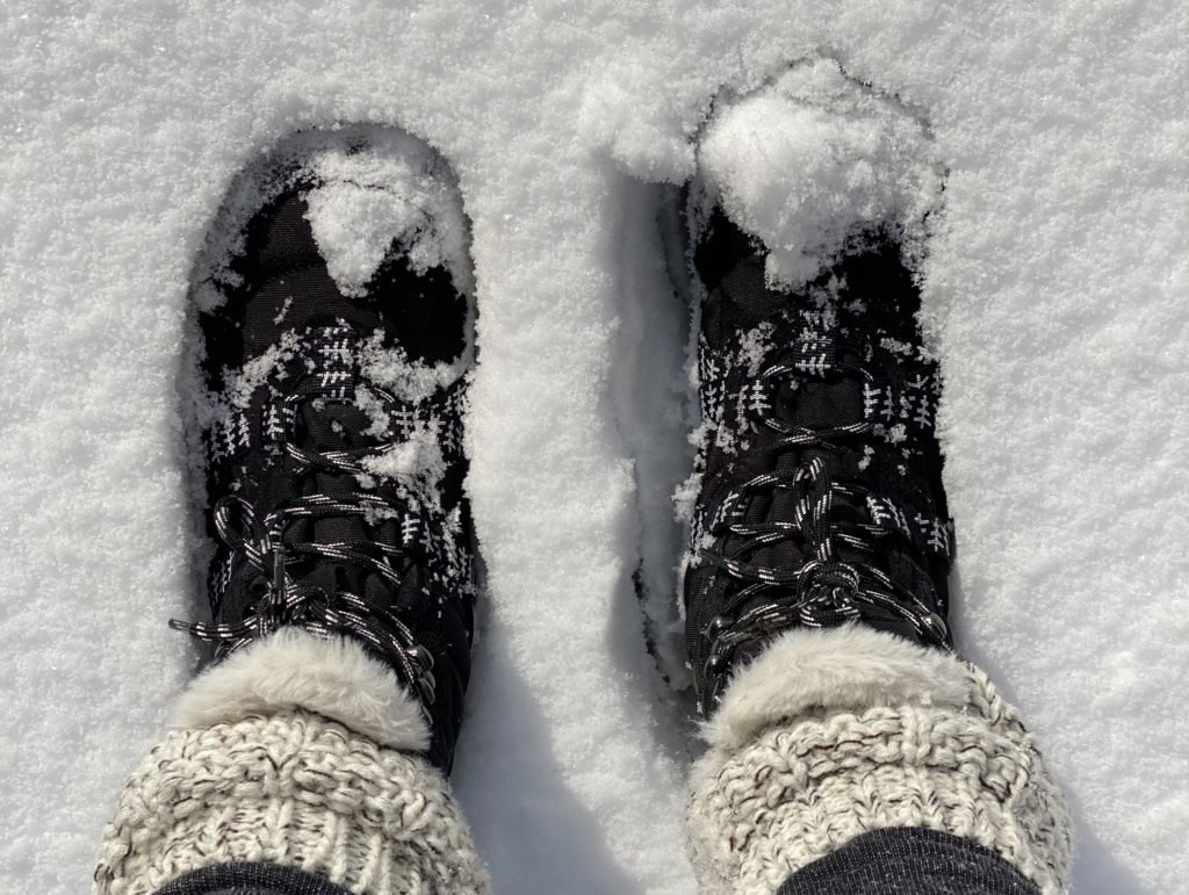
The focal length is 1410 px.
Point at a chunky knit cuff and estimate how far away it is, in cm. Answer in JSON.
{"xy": [295, 780], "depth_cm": 46.4}
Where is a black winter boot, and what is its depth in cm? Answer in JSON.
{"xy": [344, 439], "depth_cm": 58.6}
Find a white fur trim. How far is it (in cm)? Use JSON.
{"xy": [831, 680], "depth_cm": 48.5}
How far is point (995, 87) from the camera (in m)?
0.57
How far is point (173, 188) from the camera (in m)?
0.57
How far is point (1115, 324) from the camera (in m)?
0.58
